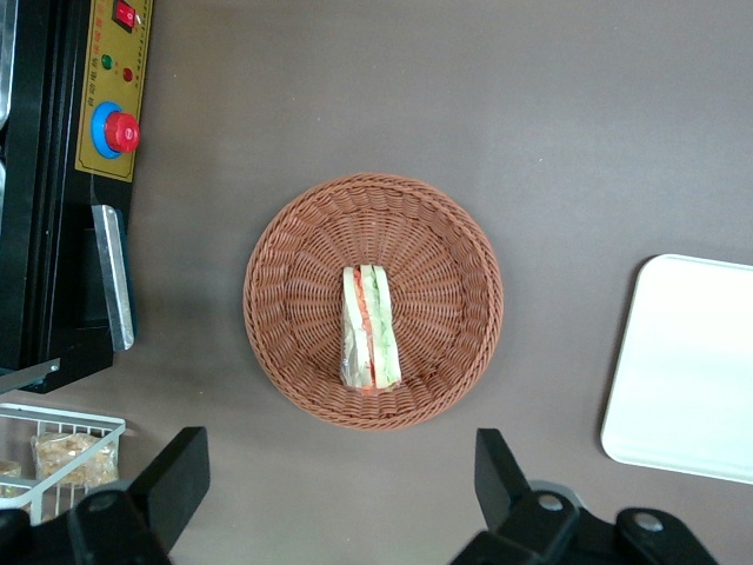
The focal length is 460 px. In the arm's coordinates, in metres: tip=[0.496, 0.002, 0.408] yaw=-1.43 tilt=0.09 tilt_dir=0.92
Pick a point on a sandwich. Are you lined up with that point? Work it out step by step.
Sandwich: at (371, 328)
Spot straight below the gripper: (386, 304)
Error right in the image ≈ -0.015 m
Error up in the image ≈ -0.022 m
Image right, in the arm's axes = (cos(yaw), sin(yaw)) = (cos(-1.43), sin(-1.43)) = (0.140, -0.990)
Image up, in the arm's axes = (-sin(yaw), cos(yaw)) = (0.990, 0.140)
Move = error right * image right + error up * image up = -0.015 * (0.140, -0.990) + (-0.022) * (0.990, 0.140) = (-0.024, 0.012) m
New position = tip + move = (0.496, 0.002) + (-0.024, 0.012) = (0.472, 0.014) m
Length of the move = sqrt((-0.024)^2 + 0.012^2) = 0.027 m
Lined up (within 0.02 m)? 0.027 >= 0.02, so no
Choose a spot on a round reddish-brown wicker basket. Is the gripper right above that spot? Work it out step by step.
Round reddish-brown wicker basket: at (284, 260)
Spot straight below the gripper: (386, 304)
Error right in the image ≈ -0.124 m
Error up in the image ≈ 0.047 m
Image right, in the arm's axes = (cos(yaw), sin(yaw)) = (cos(-1.43), sin(-1.43)) = (0.140, -0.990)
Image up, in the arm's axes = (-sin(yaw), cos(yaw)) = (0.990, 0.140)
Move = error right * image right + error up * image up = -0.124 * (0.140, -0.990) + 0.047 * (0.990, 0.140) = (0.029, 0.129) m
New position = tip + move = (0.496, 0.002) + (0.029, 0.129) = (0.525, 0.131) m
Length of the move = sqrt(0.029^2 + 0.129^2) = 0.132 m
Lined up (within 0.02 m)? 0.132 >= 0.02, so no
